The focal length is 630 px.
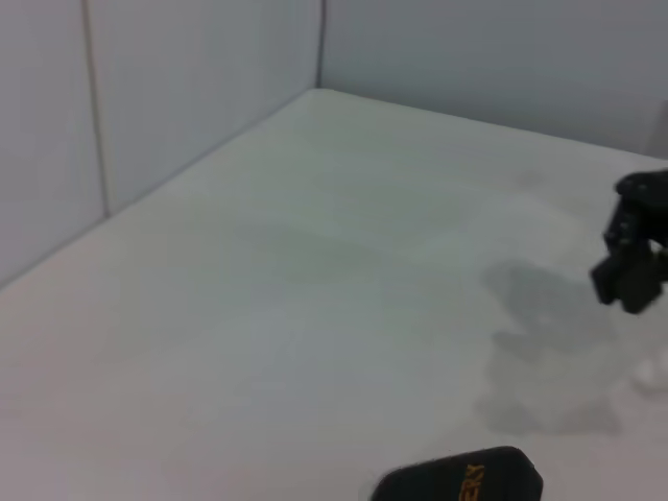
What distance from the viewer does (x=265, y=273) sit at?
40.4 centimetres

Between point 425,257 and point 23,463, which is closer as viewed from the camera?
point 23,463

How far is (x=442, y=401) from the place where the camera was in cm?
32.7

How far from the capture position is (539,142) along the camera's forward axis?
64.1 cm

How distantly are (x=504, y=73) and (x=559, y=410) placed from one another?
1.415 ft

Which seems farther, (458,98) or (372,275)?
(458,98)

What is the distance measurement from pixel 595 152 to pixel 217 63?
37.6cm

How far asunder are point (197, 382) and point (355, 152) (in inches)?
12.26

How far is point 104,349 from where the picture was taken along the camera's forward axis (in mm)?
334

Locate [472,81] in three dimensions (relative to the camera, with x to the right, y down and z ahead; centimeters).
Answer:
(15.3, -18.1, 67.5)

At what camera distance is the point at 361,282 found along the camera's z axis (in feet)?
1.334

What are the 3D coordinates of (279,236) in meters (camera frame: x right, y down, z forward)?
(-0.034, -0.012, 0.444)

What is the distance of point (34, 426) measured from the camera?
0.291 metres

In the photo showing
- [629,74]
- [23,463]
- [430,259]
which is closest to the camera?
[23,463]

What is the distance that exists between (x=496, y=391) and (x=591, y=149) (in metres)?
0.392

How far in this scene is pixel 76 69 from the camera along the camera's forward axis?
37.5 centimetres

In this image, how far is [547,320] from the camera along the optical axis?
15.47 inches
